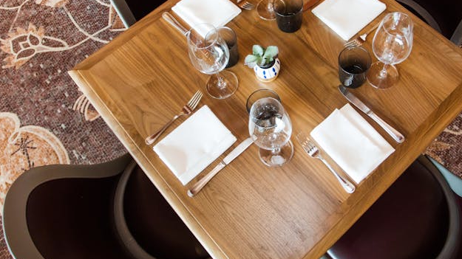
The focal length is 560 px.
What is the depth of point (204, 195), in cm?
132.3
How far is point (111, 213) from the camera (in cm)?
154.6
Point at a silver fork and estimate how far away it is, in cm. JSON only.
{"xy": [318, 156], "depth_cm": 136.4}
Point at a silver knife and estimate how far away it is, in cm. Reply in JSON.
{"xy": [220, 166], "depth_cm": 135.8}
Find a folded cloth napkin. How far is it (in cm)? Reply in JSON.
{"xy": [194, 144], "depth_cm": 137.9}
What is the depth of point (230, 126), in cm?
141.3
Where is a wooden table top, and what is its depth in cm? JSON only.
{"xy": [248, 190], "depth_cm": 132.7}
